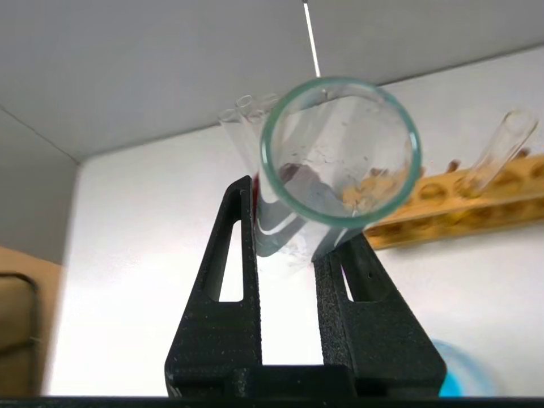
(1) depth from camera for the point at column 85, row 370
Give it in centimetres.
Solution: 43.3
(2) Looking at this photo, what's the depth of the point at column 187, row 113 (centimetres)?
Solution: 51.5
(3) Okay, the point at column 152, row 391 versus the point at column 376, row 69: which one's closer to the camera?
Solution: point at column 152, row 391
